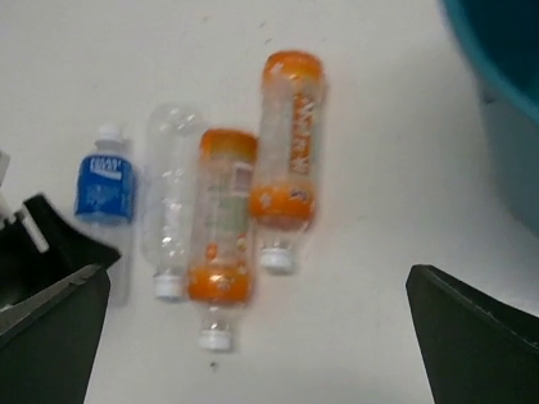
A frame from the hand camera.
What lateral direction in this image must the orange bottle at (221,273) travel to become aligned with the gripper?
=> right
Answer left or right: which side of the hand is the white cap at (275,258) on in the photo?
=> right
